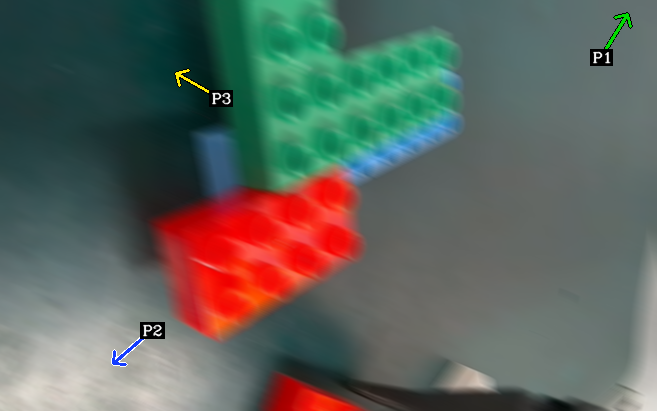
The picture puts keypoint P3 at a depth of 6 inches.
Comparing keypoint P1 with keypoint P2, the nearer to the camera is keypoint P2.
